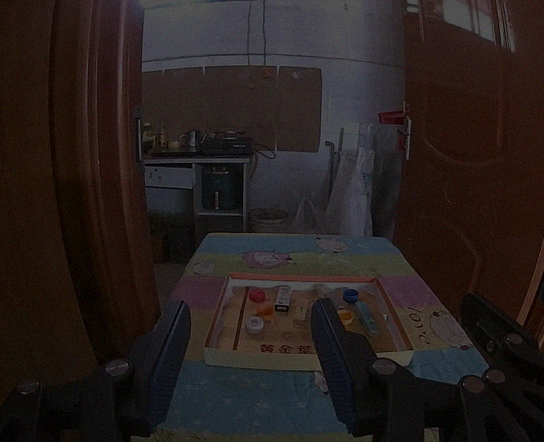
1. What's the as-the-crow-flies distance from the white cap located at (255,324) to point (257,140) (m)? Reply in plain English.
~2.01 meters
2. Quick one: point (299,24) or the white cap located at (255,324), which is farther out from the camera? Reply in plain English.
It's point (299,24).
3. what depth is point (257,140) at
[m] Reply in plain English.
Point (257,140) sits about 2.32 meters away.
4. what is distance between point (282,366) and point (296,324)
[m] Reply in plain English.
Estimated: 0.10 meters.
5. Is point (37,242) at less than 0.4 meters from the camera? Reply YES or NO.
YES
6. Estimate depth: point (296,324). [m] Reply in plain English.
Depth: 0.49 meters.
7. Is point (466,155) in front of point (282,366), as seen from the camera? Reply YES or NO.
NO
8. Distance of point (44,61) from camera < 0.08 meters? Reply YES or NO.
NO
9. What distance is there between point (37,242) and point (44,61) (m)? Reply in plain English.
0.17 meters
